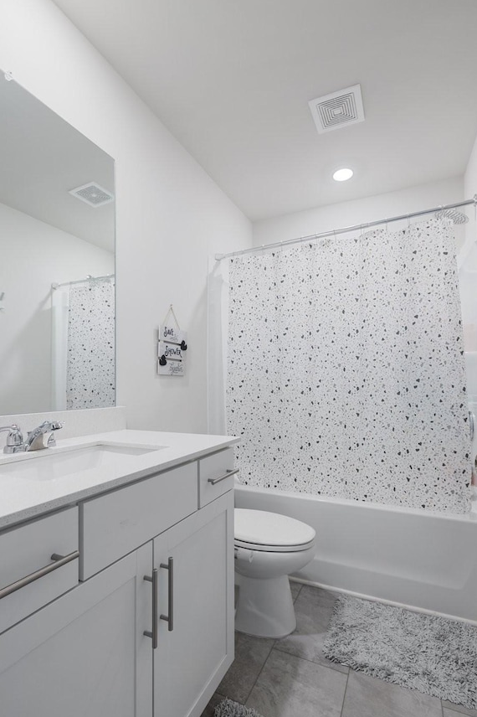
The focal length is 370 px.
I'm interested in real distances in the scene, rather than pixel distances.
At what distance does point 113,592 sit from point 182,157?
7.18 ft

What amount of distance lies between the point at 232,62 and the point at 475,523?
7.77 ft

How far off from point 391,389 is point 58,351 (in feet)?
5.21

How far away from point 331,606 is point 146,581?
136 cm

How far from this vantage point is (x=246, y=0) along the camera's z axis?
4.60 feet

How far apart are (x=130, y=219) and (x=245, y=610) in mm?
1867

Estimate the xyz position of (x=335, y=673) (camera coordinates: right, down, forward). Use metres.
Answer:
(0.37, 1.20, 1.38)

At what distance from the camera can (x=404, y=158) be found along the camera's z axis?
91.6 inches

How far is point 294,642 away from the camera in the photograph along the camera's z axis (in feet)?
5.08

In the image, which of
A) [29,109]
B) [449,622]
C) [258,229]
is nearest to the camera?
[29,109]

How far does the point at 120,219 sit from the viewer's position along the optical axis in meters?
1.67

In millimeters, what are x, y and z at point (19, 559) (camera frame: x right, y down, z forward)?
(-340, 312, 569)

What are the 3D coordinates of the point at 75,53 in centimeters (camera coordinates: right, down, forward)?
(-64, -120, 148)

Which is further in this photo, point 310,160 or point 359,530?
point 310,160

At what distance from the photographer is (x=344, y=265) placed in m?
2.14

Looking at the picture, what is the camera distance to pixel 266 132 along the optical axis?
2.09 metres

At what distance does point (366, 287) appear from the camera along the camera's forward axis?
81.1 inches

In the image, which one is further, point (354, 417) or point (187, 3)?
point (354, 417)

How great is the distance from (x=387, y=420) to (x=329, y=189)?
1728 mm

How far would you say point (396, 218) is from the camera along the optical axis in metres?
2.02

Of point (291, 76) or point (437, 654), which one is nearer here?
point (437, 654)

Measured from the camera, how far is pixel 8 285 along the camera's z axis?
120cm

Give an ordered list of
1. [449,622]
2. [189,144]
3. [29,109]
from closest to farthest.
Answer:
[29,109] < [449,622] < [189,144]
